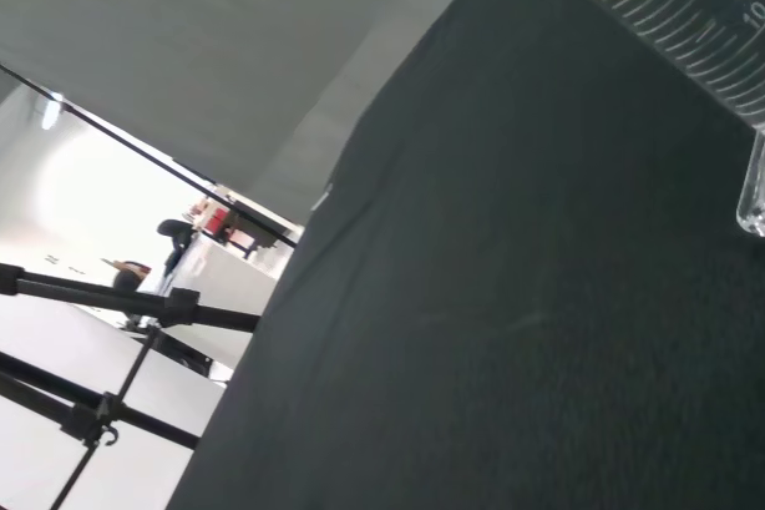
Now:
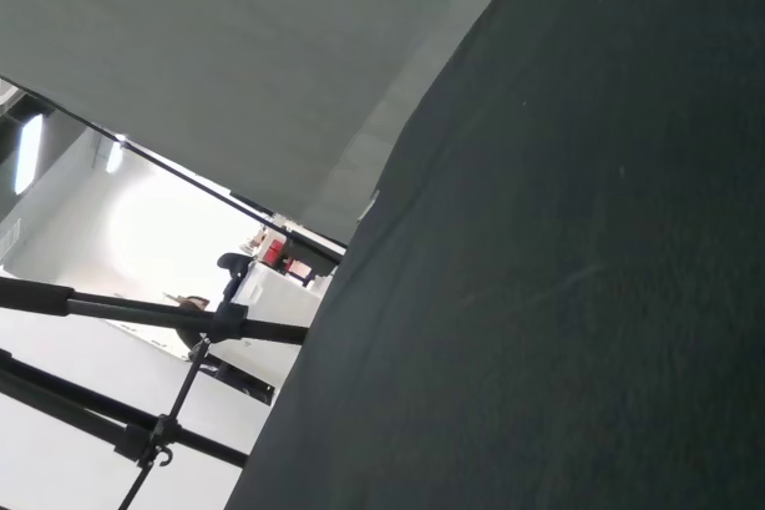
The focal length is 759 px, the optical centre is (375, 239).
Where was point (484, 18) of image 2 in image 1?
[440, 20]
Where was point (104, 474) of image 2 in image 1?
[40, 444]
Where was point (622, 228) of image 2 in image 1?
[565, 282]
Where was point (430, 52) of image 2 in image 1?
[383, 34]
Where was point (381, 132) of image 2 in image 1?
[331, 110]
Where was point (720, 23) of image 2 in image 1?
[659, 101]
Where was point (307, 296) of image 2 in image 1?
[251, 271]
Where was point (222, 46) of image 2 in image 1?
[172, 14]
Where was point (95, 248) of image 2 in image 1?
[28, 208]
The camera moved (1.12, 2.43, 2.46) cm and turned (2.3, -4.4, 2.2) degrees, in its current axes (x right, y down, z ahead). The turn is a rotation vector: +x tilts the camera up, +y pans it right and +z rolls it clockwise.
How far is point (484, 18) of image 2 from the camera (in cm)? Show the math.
Same point in image 1: (440, 20)
Lens distortion: small
Without the rotation = (440, 20) rotated by (-2.3, 4.4, -2.2) degrees = (490, 47)
Disparity in y = 47 - 18 = 29 px
Pixels from centre = 47 - 239 = -192 px
Depth = (focal length · move down - pixels from centre · move ahead) / disparity = (759 · 2.43 - (-192) · 2.46) / 29 = (1844.37 - (-472.32)) / 29 = 2316.69 / 29 = 79.9 cm
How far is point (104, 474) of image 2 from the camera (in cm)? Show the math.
Same point in image 1: (40, 444)
Lens distortion: small
Without the rotation = (40, 444) rotated by (-2.3, 4.4, -2.2) degrees = (112, 482)
Disparity in x = 112 - 104 = 8 px, too small to triangulate
Estimated depth ≈ 159.6 cm
